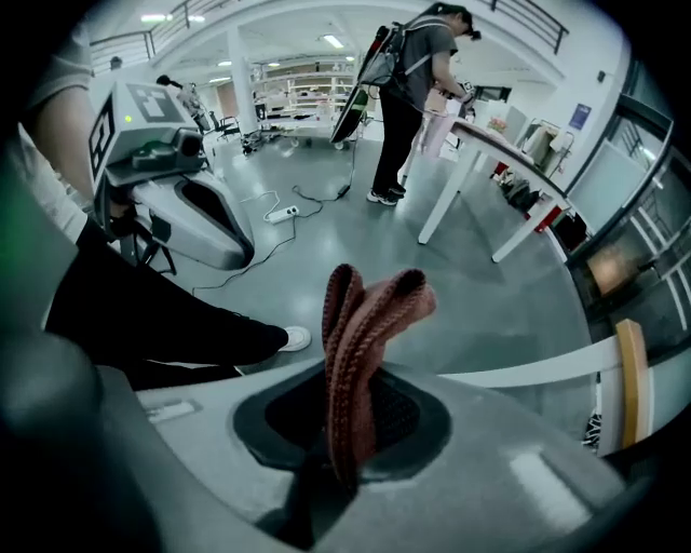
From the camera, how far is pixel <490, 286>?
[A] 92.7 cm
[B] 151.6 cm
Answer: A
Quick one: pixel <340, 410> or pixel <482, 217>, which is farther out from the camera?
[A] pixel <482, 217>
[B] pixel <340, 410>
Answer: A
how much deeper in the frame is pixel <301, 211> than pixel <427, 325>
[A] 73.3 cm
[B] 133.0 cm
[C] 40.4 cm
[D] 241.3 cm
Answer: C
For this image, determine the depth of pixel <489, 296>.
[A] 53.9 cm
[B] 32.7 cm
[C] 19.9 cm
[D] 88.7 cm
Answer: D
depth from camera for pixel <490, 260>
[A] 105.6 cm
[B] 182.2 cm
[C] 35.4 cm
[D] 61.2 cm
Answer: A
